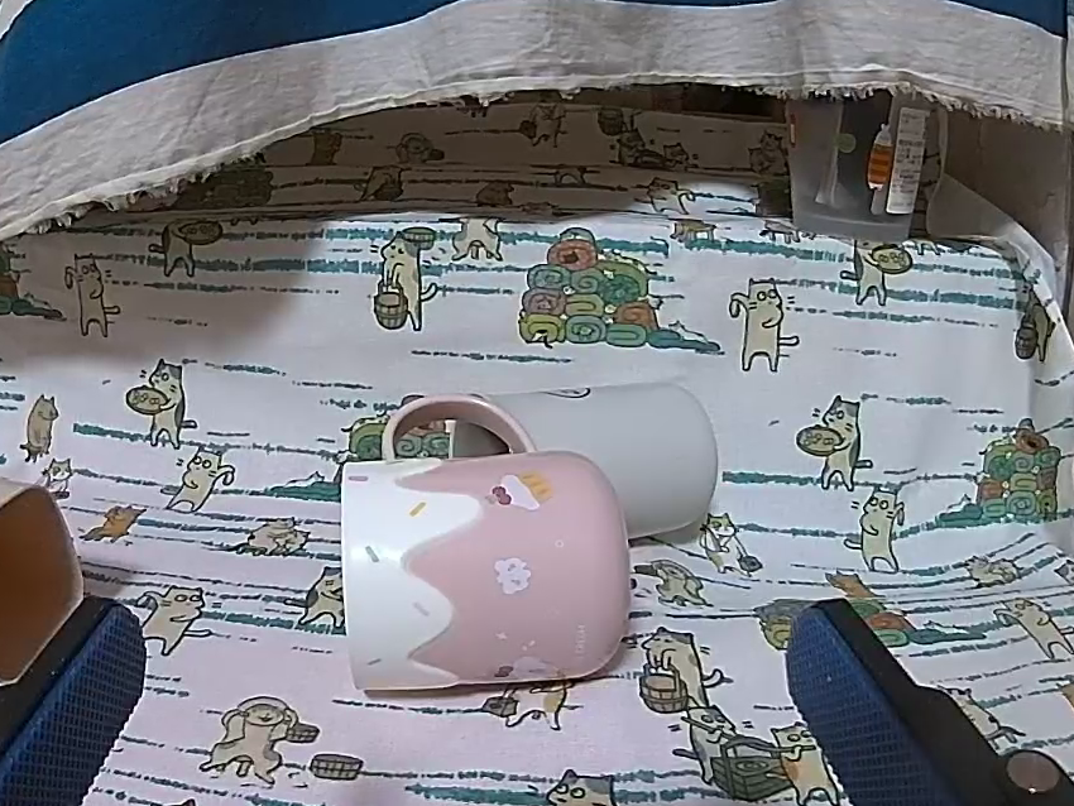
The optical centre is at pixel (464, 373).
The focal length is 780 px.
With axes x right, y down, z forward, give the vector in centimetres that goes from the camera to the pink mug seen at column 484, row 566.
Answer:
(0.5, 5.8, 23.4)
